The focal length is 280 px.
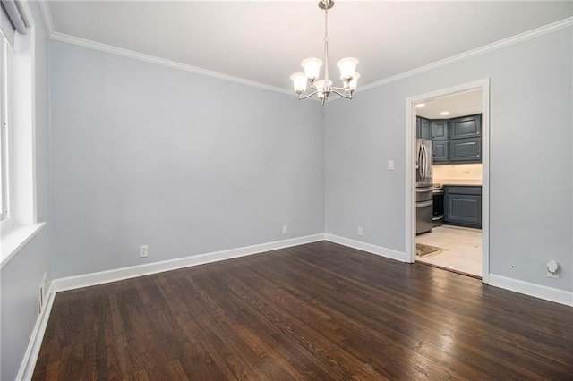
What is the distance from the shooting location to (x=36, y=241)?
1907 mm

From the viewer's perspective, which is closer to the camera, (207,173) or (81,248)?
(81,248)

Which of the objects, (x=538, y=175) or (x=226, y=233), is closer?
(x=538, y=175)

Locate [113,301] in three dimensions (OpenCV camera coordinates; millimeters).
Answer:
(-1548, 996, 2479)

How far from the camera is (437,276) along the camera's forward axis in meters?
3.10

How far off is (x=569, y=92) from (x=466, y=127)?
12.2 feet

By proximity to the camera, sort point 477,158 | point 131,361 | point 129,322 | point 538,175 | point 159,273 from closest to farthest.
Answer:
point 131,361 < point 129,322 < point 538,175 < point 159,273 < point 477,158

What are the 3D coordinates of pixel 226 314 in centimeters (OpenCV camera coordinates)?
(-50, 102, 228)

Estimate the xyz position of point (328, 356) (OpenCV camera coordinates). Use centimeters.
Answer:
(26, 104, 174)

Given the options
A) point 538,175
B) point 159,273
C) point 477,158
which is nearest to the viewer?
point 538,175

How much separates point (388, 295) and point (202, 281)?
189 cm

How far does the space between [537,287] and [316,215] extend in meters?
2.84

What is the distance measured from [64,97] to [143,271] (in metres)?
1.93

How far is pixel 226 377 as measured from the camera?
1.56 meters

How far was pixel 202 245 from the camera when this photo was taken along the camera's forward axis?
3.53m

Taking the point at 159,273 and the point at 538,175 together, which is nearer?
the point at 538,175

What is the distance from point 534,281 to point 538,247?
1.06 feet

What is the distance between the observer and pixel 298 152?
4.45m

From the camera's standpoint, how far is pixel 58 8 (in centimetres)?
221

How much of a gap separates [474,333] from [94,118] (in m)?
3.81

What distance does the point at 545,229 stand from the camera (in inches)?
100

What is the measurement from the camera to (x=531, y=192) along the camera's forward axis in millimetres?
2607

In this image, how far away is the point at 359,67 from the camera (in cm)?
333
